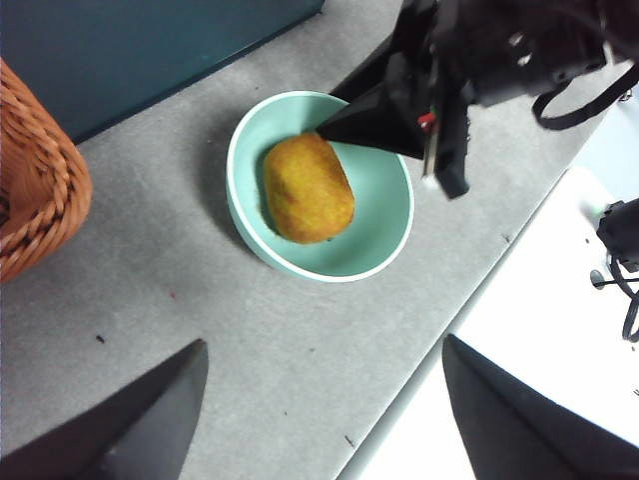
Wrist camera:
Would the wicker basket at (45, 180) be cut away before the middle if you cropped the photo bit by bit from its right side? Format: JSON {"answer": "no"}
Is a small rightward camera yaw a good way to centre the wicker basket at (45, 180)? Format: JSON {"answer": "no"}
